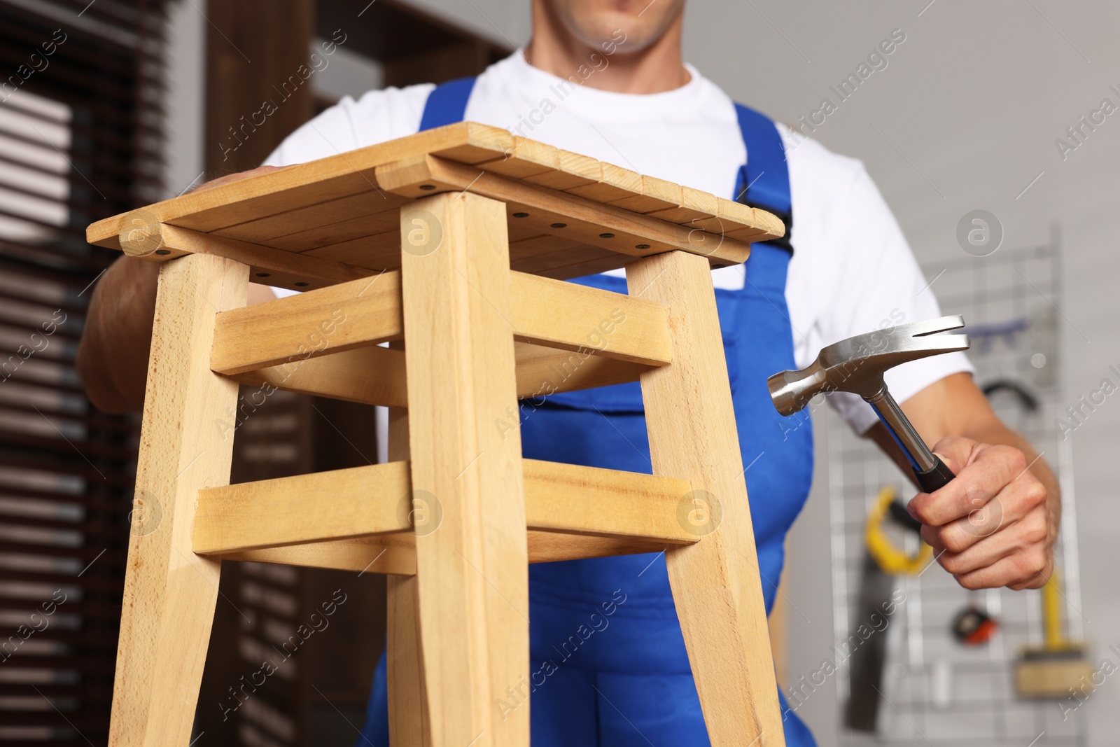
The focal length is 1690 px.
[request] Quick one: depth of the hammer at [869, 384]? Answer in centimeters.
[reply] Approximately 103 cm
[request] Need depth of the white t-shirt at [701, 157] from the camera. Answer in centimeters.
[reply] Approximately 140 cm
[request] What gripper opening do I need for the hammer at [869, 384]? Answer in centimeters.
[reply] Approximately 12 cm
